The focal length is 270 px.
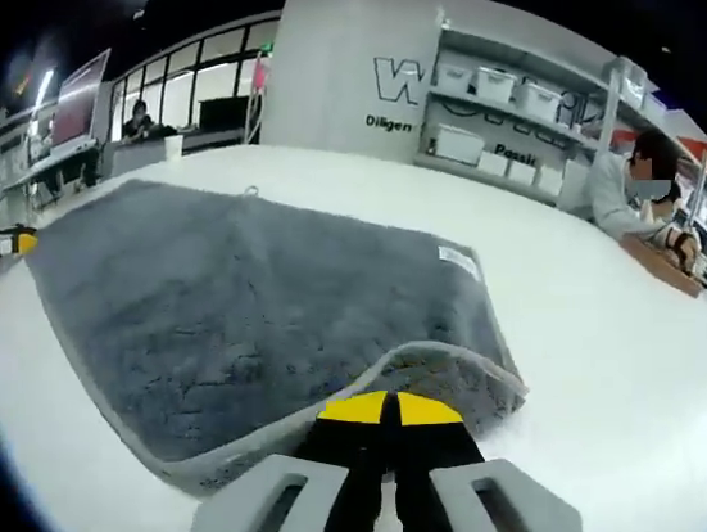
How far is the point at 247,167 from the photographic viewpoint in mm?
635

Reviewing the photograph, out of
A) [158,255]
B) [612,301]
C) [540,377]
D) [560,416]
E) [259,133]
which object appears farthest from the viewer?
[259,133]

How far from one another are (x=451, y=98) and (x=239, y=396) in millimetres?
2691

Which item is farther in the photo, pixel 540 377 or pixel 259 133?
pixel 259 133

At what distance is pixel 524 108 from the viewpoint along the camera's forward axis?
145.7cm

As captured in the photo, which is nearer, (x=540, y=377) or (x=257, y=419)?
(x=257, y=419)

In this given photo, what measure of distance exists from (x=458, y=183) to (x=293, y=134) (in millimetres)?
2307

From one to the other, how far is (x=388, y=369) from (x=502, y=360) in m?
0.073

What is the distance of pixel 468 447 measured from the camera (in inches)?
2.47

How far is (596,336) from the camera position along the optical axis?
0.190m

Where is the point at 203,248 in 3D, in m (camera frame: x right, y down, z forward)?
(-0.150, -0.017, 0.240)

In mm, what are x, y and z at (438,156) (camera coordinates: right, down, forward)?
(676, -905, 2018)

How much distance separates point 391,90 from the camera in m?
2.203

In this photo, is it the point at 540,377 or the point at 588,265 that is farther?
the point at 588,265

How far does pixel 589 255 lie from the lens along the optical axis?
1.362 feet

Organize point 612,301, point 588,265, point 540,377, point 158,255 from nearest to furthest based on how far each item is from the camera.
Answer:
point 540,377
point 158,255
point 612,301
point 588,265

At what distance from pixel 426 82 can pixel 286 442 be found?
108.93 inches

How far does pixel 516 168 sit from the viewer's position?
1850 millimetres

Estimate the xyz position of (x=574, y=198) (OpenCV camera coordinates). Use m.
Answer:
(1.058, -0.338, 0.967)

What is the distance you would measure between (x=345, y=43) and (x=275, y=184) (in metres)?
2.566

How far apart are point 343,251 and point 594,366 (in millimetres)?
264

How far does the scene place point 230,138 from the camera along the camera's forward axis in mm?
2400

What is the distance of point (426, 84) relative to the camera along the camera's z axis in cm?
206.4
